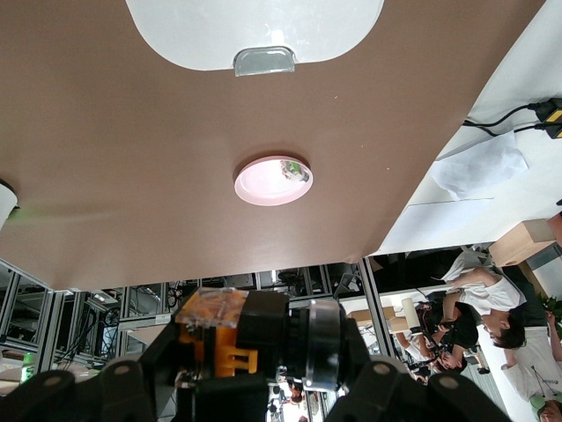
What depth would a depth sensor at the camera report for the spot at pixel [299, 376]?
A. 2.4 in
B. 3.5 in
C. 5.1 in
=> C.
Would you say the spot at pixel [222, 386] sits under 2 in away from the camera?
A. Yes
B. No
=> B.
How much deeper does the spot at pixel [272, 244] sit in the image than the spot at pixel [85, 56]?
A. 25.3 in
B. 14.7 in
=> A.
